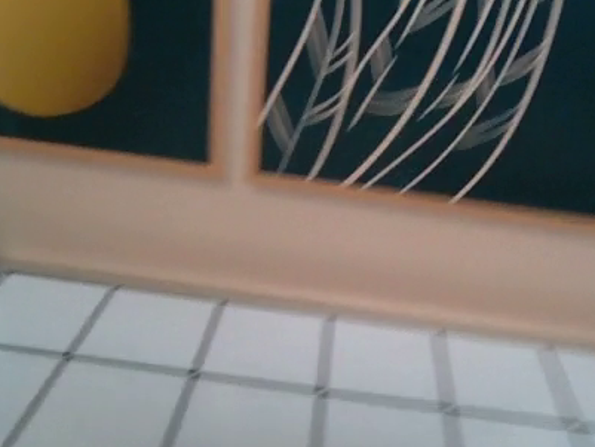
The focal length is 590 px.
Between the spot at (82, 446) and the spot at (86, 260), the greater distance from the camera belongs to the spot at (86, 260).
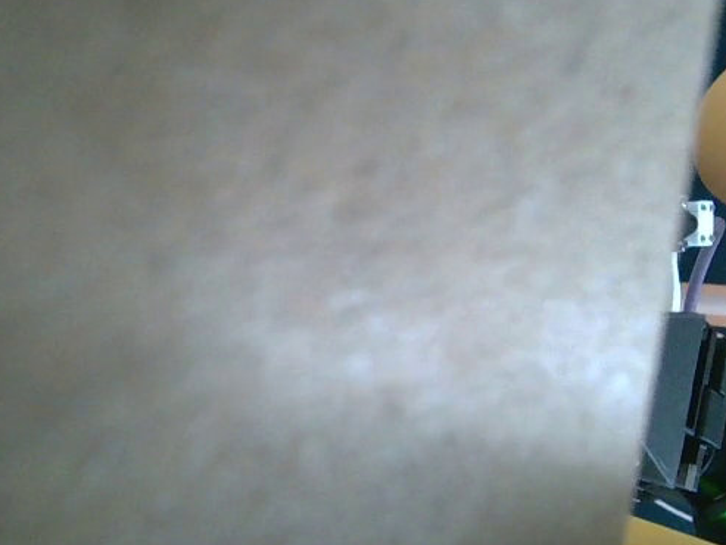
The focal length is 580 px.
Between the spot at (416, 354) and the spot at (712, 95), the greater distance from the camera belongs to the spot at (712, 95).
